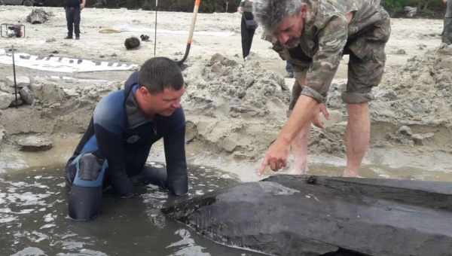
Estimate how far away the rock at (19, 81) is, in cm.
583.0
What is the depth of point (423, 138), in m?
5.15
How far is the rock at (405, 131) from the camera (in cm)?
518.8
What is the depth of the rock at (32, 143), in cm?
505.5
